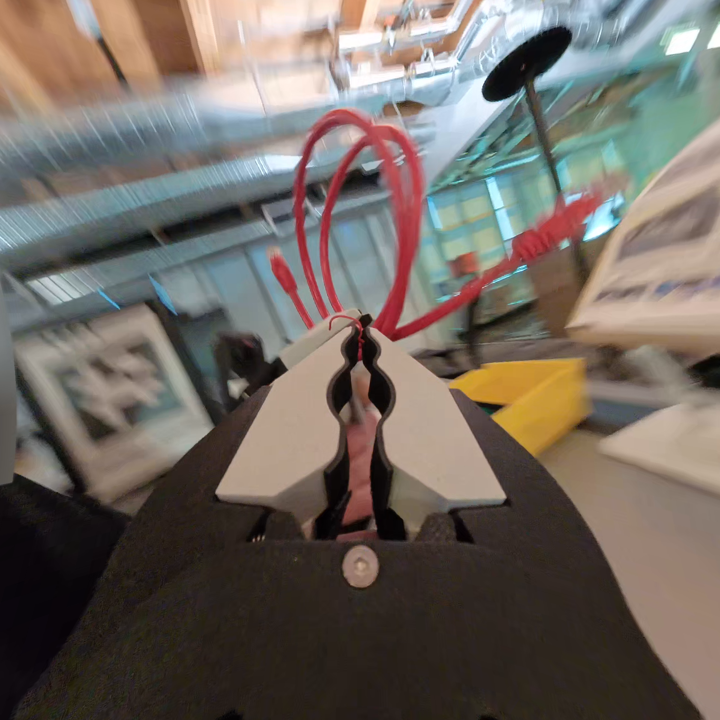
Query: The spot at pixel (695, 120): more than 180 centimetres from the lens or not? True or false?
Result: True.
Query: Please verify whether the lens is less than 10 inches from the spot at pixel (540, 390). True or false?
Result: False.
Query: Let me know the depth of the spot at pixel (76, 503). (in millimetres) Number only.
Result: 328
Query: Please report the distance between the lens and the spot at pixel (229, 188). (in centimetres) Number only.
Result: 313.8
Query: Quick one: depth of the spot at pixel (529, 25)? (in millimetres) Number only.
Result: 2287
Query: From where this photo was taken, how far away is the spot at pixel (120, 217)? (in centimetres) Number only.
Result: 294.5
